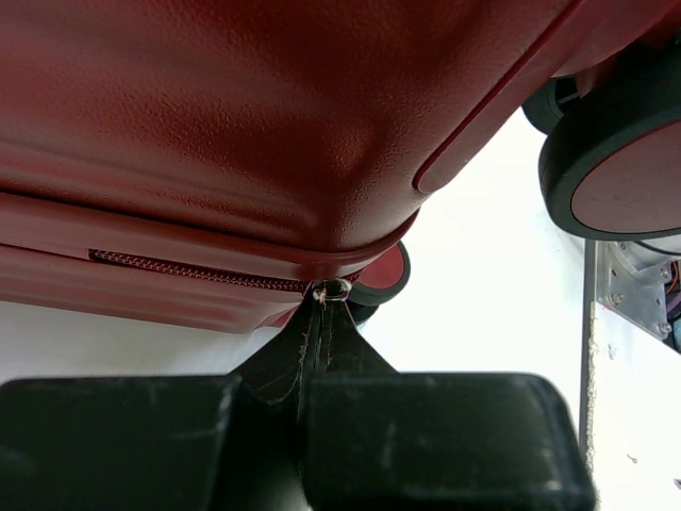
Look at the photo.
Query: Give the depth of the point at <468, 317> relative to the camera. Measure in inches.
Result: 12.4 inches
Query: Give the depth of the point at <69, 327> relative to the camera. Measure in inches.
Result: 8.1 inches
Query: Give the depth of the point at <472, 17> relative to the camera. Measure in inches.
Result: 2.2 inches
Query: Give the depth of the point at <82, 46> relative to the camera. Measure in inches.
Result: 2.4 inches
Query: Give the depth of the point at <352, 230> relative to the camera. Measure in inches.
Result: 4.1 inches
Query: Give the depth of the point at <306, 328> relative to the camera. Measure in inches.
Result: 4.4 inches
